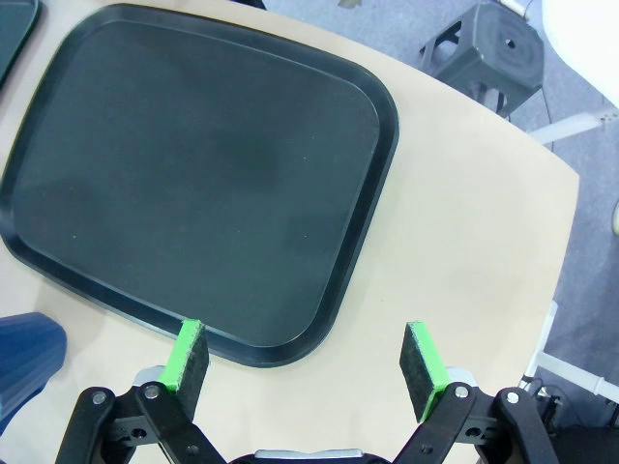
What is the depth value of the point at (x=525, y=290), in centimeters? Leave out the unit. 31.2
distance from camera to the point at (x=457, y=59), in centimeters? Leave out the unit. 86.8
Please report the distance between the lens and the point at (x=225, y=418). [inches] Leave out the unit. 11.2
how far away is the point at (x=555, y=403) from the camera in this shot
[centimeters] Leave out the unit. 121.7
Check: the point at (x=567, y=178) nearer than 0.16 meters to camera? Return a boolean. False
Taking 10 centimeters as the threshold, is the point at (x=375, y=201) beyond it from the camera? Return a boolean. True
